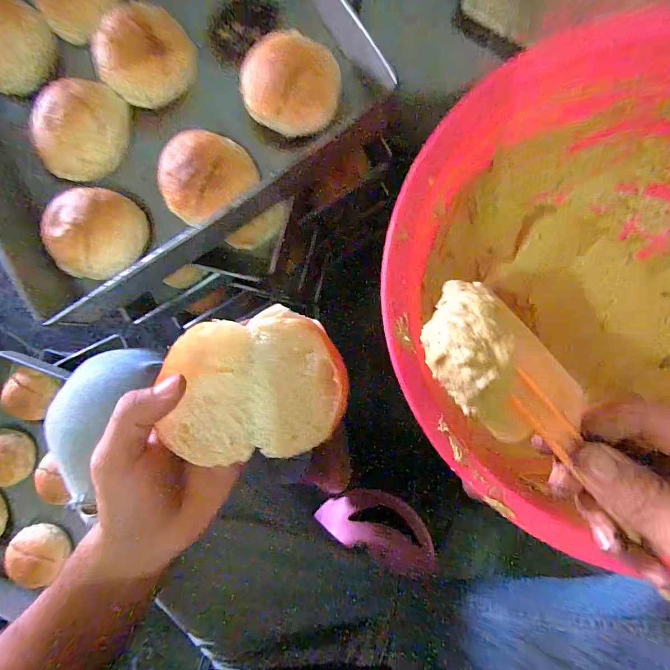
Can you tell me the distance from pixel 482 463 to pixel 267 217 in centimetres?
36.3

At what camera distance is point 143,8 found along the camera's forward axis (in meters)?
0.376

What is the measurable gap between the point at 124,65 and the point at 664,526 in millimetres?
561

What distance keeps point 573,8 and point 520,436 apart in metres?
0.431

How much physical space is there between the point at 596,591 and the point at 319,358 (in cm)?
34.4

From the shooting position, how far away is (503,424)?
0.547 feet

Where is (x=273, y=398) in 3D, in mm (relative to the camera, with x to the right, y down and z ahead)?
(-44, 46, 254)

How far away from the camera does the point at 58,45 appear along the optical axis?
0.423 metres

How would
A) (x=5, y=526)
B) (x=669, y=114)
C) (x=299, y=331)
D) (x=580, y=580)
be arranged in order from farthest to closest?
(x=5, y=526) > (x=580, y=580) > (x=669, y=114) > (x=299, y=331)

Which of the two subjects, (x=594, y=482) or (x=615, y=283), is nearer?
(x=594, y=482)

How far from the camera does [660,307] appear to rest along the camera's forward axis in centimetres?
36.0

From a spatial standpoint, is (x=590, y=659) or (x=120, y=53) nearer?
(x=590, y=659)

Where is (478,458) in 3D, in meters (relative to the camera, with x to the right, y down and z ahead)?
(0.097, 0.083, 0.239)

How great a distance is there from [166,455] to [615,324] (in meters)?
0.449

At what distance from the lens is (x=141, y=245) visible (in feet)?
1.305

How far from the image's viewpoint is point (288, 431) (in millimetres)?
254

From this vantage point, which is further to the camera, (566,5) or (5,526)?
(5,526)

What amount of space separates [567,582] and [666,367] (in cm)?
23.2

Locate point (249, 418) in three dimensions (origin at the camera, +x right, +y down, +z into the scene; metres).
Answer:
(-0.059, 0.058, 0.245)

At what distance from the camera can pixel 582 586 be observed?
1.099 ft

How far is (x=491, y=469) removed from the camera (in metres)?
0.237

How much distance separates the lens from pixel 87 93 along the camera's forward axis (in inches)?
15.16

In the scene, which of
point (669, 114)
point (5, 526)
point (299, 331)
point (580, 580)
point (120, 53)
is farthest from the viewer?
point (5, 526)
